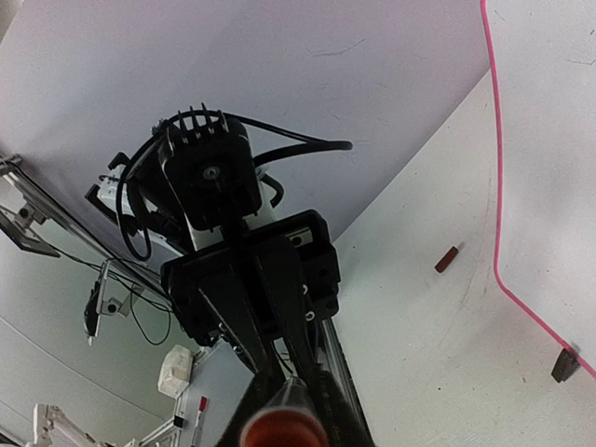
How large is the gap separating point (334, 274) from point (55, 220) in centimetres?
73.8

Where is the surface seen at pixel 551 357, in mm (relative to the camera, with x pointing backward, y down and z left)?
(-218, 127, -248)

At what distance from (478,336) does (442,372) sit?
0.058 m

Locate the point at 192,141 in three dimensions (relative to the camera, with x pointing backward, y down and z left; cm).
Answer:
(-11.5, -3.1, 3.8)

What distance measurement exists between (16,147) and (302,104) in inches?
27.82

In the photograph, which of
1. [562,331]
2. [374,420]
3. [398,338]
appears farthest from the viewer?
[398,338]

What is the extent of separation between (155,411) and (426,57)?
191.2 centimetres

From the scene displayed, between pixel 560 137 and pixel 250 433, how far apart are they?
250 millimetres

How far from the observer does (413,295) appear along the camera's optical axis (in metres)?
0.430

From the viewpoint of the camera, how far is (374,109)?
64.6cm

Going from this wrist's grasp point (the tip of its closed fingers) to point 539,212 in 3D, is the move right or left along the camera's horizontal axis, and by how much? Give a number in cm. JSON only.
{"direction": "right", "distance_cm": 20.0}

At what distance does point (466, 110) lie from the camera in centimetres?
59.8

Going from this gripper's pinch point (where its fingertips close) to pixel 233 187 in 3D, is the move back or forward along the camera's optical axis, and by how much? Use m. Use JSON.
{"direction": "forward", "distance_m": 0.044}

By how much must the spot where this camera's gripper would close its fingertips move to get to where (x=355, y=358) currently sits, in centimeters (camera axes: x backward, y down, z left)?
(-34.8, 14.9, -9.2)

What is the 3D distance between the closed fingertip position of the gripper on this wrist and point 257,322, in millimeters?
52

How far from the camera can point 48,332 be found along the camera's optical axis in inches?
47.18

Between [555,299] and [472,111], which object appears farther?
[472,111]

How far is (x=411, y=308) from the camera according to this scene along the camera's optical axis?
41.9 cm

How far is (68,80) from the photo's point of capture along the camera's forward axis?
21.36 inches

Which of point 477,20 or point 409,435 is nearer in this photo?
point 409,435

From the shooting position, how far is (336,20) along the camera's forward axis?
1.852 ft

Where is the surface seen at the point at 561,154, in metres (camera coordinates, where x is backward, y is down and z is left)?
(-0.170, -0.050, -0.193)

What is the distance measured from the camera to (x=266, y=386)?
0.081 meters

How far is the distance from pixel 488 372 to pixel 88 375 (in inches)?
68.58

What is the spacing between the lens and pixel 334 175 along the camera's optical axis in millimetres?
696

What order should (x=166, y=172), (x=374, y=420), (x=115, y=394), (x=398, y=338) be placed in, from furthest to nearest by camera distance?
(x=115, y=394) → (x=398, y=338) → (x=374, y=420) → (x=166, y=172)
